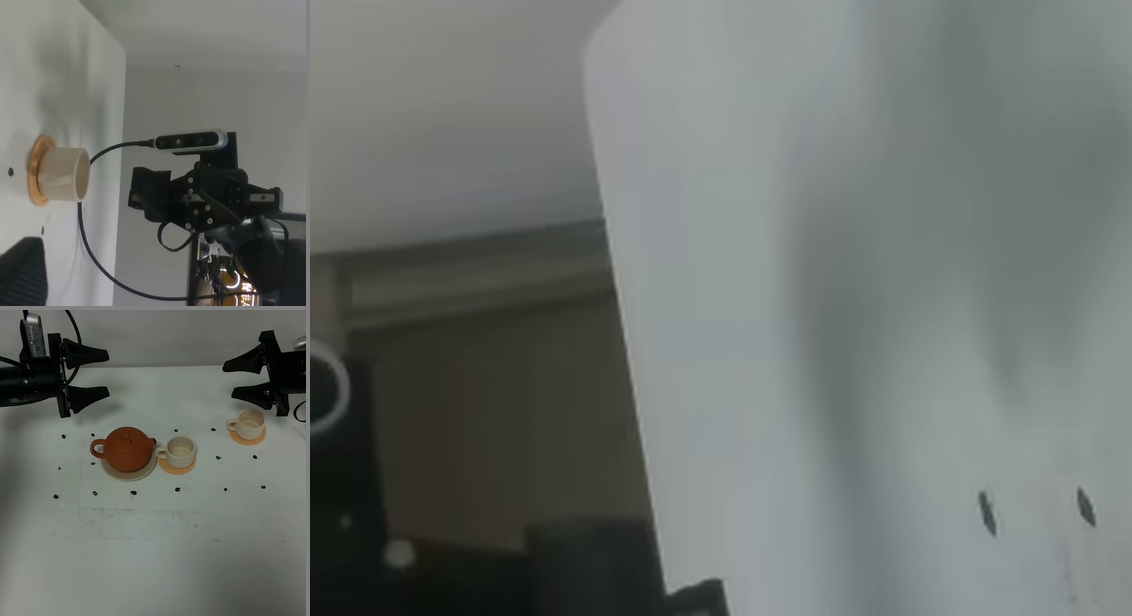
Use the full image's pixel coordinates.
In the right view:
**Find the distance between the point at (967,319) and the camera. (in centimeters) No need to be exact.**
Roughly 52cm.

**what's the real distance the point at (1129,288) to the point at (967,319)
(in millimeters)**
Roughly 98mm.

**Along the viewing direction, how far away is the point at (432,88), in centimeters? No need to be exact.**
Roughly 87cm.

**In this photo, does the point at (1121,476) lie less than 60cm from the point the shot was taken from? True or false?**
True.

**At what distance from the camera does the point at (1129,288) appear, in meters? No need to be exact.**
Roughly 0.43m.

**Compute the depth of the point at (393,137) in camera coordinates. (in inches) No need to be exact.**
Roughly 37in.

